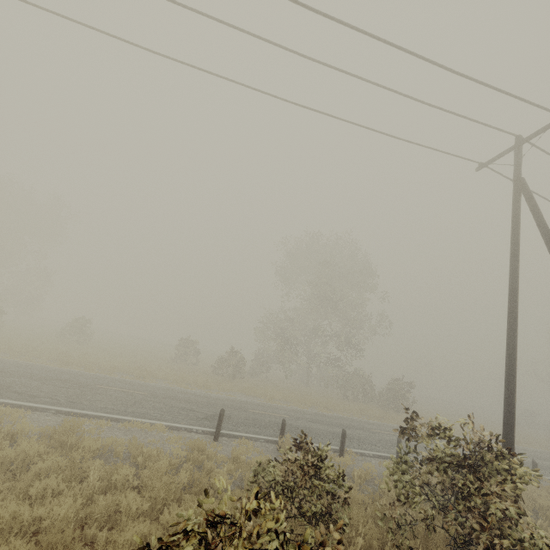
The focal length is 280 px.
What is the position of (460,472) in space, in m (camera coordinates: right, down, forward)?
(3.87, 4.12, 5.75)

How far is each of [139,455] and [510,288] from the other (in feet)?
38.5

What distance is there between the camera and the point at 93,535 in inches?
186

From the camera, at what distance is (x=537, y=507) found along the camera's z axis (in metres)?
9.58

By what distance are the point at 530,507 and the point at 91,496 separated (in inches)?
554

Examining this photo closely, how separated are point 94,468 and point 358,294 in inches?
1105

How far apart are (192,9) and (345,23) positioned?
12.3ft

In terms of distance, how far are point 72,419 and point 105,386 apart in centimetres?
629

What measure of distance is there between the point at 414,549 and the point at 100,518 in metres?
6.23

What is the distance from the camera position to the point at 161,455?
788cm

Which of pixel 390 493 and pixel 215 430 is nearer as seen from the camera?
pixel 390 493

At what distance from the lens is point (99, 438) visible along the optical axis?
7.36 meters

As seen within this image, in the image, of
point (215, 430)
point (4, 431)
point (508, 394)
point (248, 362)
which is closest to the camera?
point (4, 431)

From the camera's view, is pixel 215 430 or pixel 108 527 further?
pixel 215 430

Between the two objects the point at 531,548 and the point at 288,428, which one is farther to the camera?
the point at 288,428

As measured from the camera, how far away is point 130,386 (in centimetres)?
1426

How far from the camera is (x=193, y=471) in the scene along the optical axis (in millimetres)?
7457

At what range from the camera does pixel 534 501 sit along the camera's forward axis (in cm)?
1031

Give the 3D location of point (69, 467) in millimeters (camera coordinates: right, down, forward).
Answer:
(-4391, 4116, 5867)

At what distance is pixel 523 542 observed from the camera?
14.3 feet

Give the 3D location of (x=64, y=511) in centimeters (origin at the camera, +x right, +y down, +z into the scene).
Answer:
(-338, 381, 443)

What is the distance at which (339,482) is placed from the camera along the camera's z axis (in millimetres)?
4965

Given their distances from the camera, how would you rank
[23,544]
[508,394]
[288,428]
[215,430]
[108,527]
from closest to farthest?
[23,544], [108,527], [508,394], [215,430], [288,428]
